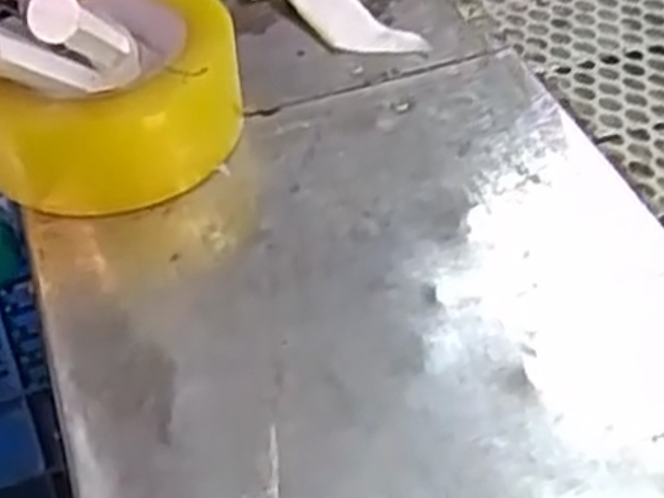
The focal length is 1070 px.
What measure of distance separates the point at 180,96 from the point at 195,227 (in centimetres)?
5.5

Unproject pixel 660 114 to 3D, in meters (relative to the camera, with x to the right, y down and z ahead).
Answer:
(0.164, -0.067, 0.547)

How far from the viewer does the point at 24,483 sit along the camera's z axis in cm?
48.2

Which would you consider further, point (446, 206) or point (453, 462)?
point (446, 206)

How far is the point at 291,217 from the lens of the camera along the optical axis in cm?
44.8

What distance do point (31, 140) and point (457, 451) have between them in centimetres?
21.3

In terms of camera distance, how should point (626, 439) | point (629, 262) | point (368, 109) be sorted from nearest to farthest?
point (626, 439), point (629, 262), point (368, 109)

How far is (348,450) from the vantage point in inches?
14.42

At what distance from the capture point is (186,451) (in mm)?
364

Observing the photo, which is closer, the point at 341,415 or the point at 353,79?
the point at 341,415

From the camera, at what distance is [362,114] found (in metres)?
0.499

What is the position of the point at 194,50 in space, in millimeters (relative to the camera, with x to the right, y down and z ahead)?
(-59, -84, 457)

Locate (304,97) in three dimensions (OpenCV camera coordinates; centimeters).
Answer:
(-1.3, -7.2, 51.1)

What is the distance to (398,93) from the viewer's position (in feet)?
1.662

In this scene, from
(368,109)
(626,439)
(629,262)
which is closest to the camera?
(626,439)

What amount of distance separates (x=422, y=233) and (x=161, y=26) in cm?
15.4

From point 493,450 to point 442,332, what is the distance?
53mm

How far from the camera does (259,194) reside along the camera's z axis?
0.458 metres

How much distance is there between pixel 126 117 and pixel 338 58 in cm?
13.6

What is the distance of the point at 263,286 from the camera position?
41.8cm

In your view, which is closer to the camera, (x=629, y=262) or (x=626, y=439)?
(x=626, y=439)

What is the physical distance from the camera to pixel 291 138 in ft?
1.599

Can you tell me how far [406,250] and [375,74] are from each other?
0.125 meters
